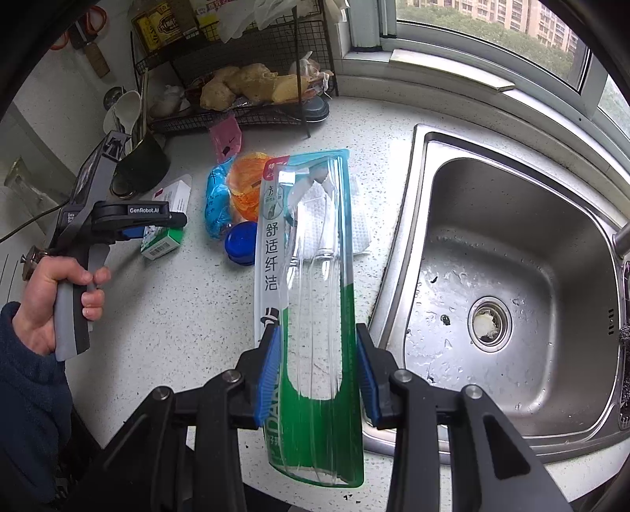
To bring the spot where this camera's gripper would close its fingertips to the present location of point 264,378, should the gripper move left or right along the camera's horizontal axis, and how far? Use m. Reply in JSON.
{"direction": "left", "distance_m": 0.020}

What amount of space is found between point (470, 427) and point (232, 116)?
1.299 ft

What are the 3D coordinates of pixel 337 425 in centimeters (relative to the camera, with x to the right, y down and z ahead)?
(1.0, 7.6, 9.8)

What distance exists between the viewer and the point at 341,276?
12.3 centimetres

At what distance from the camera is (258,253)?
152mm

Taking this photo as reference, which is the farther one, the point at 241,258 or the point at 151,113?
the point at 151,113

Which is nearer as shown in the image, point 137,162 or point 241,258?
point 241,258

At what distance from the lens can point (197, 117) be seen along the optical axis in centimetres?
33.1

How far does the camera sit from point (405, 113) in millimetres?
320

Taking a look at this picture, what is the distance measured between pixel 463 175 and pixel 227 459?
401mm

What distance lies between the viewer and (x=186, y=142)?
38.2 cm

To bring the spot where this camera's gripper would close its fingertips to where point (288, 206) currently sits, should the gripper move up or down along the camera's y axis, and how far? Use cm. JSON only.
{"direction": "up", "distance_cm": 7.6}

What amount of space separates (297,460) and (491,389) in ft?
1.33

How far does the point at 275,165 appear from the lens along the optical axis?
0.549ft

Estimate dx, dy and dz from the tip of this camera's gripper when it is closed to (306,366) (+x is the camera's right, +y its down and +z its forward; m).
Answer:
(-0.007, 0.013, -0.016)

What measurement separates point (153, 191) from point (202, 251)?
0.21 m

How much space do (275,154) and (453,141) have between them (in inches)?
10.53

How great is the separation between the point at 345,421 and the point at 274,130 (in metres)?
0.39

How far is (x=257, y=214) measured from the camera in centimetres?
23.7

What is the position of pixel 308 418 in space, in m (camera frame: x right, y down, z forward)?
(-0.005, 0.076, 0.104)

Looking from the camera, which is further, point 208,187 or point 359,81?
point 359,81

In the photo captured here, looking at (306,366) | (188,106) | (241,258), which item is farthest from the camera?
(188,106)

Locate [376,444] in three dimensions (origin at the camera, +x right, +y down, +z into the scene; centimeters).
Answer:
(4.9, 14.5, 15.4)

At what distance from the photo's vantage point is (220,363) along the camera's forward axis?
206 millimetres

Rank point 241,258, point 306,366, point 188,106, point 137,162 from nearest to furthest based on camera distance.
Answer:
point 306,366
point 241,258
point 137,162
point 188,106

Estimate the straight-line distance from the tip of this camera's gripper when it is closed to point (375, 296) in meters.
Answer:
0.10

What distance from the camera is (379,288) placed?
213 millimetres
